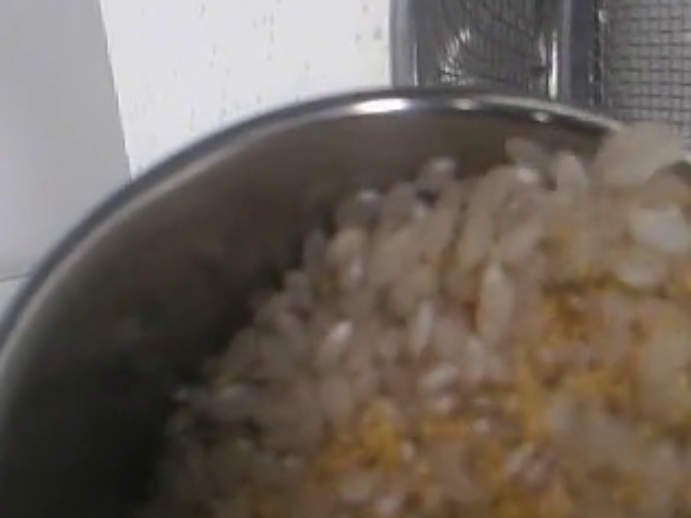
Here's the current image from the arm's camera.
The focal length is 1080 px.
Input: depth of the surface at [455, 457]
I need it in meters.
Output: roughly 0.09 m
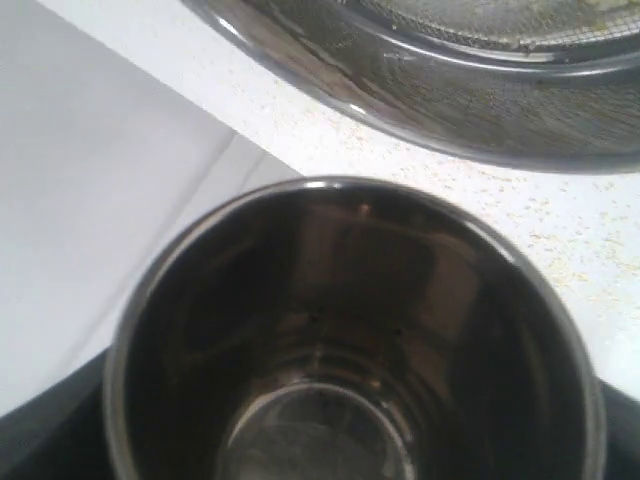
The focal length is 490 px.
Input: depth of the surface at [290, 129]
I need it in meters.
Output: roughly 0.40 m
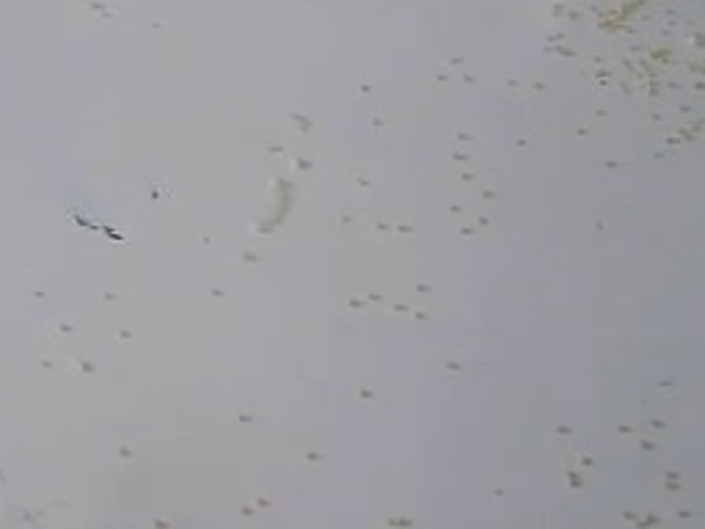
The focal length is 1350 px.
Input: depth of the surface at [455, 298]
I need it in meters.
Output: roughly 0.31 m
